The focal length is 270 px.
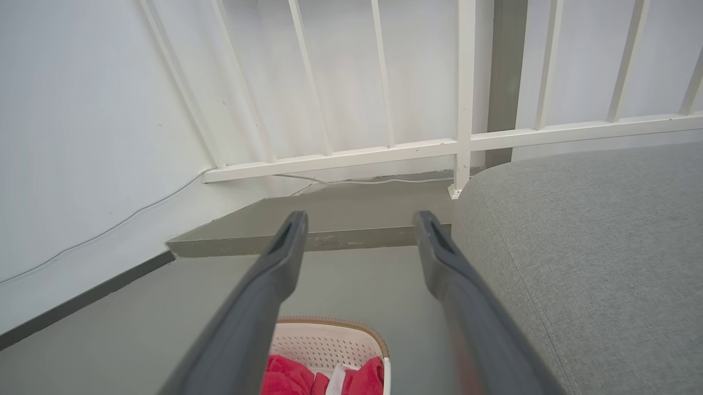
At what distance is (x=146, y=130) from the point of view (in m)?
0.795

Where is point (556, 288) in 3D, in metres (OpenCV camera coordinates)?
(0.195, 0.088, 0.253)

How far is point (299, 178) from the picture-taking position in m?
1.131

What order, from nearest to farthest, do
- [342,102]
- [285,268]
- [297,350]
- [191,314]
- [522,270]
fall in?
1. [285,268]
2. [522,270]
3. [297,350]
4. [191,314]
5. [342,102]

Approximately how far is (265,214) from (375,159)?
1.509 feet

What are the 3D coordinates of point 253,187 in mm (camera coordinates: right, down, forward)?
(-386, -34, 1059)

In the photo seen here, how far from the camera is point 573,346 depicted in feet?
0.696

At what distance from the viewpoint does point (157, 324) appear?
2.350 feet

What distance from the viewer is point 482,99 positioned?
947 millimetres

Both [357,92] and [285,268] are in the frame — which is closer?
[285,268]

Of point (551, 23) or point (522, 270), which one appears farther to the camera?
point (551, 23)

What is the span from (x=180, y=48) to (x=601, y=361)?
1066 mm

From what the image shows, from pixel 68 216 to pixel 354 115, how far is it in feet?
3.108

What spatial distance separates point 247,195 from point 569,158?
3.245 feet

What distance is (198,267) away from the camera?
2.942ft

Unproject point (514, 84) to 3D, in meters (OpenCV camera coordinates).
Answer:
(0.518, -0.354, 0.844)

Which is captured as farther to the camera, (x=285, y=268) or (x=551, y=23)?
(x=551, y=23)

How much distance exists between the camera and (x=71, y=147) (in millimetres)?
703

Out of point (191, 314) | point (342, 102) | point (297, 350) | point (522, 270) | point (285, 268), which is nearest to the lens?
point (285, 268)

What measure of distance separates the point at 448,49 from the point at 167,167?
98.8 centimetres

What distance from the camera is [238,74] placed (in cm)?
74.8

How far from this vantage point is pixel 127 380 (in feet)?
1.926

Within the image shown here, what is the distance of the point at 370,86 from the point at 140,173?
0.805 meters
